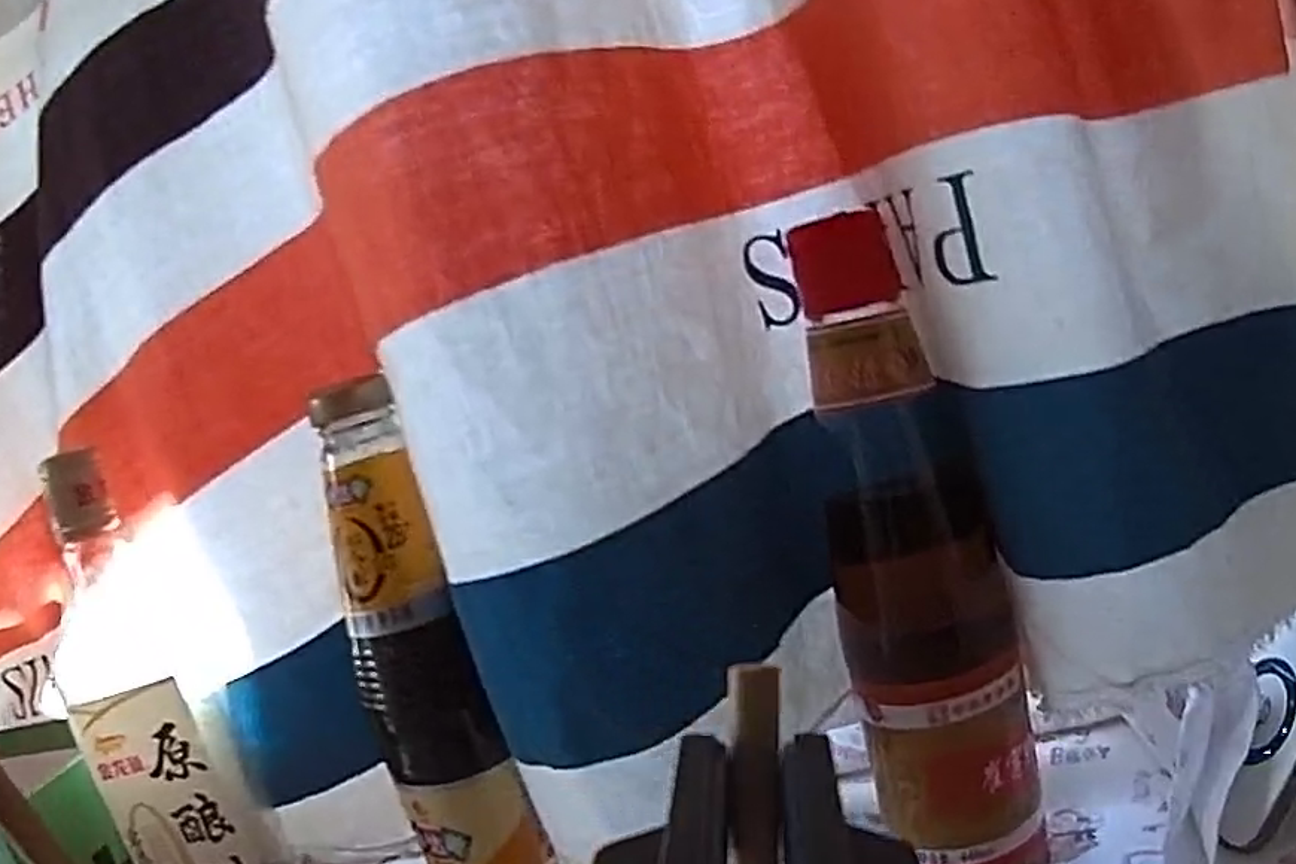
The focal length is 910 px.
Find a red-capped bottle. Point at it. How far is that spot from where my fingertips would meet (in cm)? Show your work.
Where the fingertips would meet: at (758, 776), depth ≈ 12.9 cm
Red-capped bottle: at (919, 586), depth ≈ 30.0 cm
Ahead = object depth − fingertip depth = 30.0 − 12.9 = 17.1 cm
Right of the fingertips ≈ 5.5 cm
Down from the fingertips ≈ -1.6 cm
Total distance = √(ahead² + right² + down²) = √(17.1² + 5.5² + (-1.6)²) = 18.0 cm
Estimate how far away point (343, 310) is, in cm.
30.8
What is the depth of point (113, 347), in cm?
29.9
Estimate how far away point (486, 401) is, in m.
0.242
